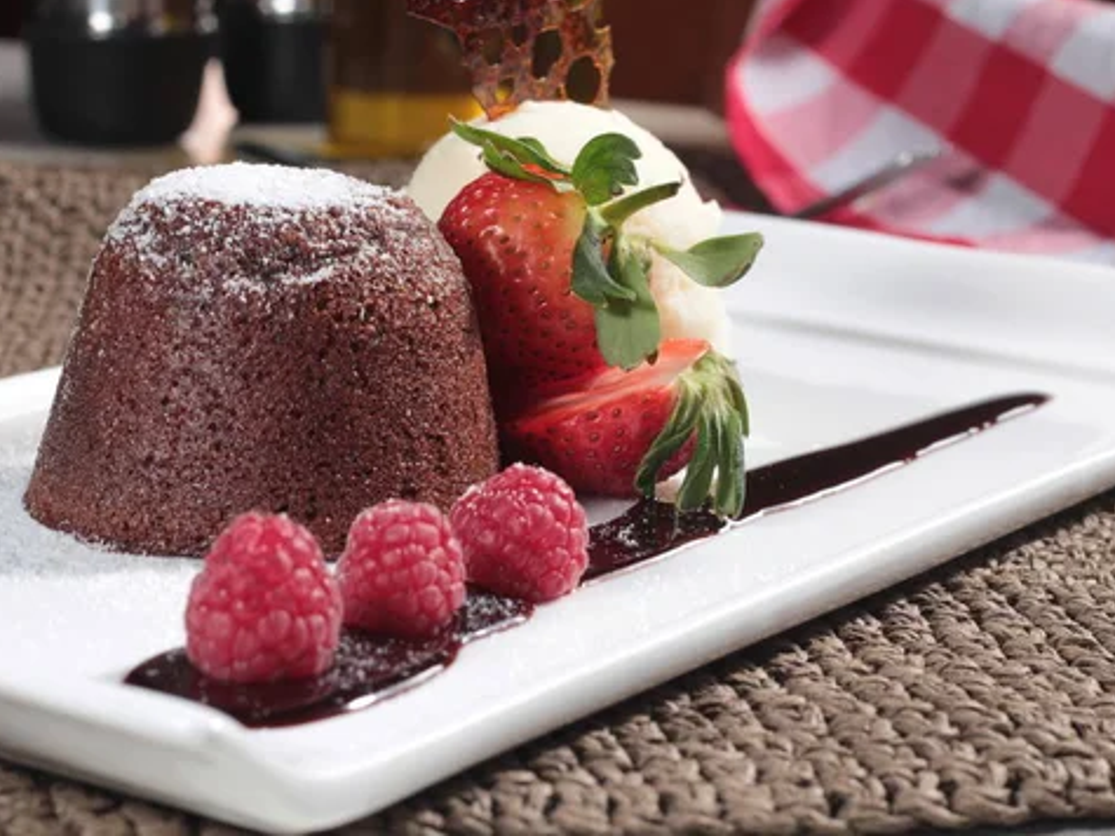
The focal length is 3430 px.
### Looking at the picture, what's the actual width of the raspberry @ (x=264, y=604) (meters)? Round it.
0.02 meters

### I'm trying to figure out if the scoop of vanilla ice cream or the raspberry @ (x=264, y=604) is closer to the camera. Which?
the raspberry

### Estimate the chocolate lava cake's real width, not how big it looks in the image. In meters, please. Round it.
0.07 meters

### What would a ruler say the scoop of vanilla ice cream is, lengthwise (meters)? Round it.
0.06 meters

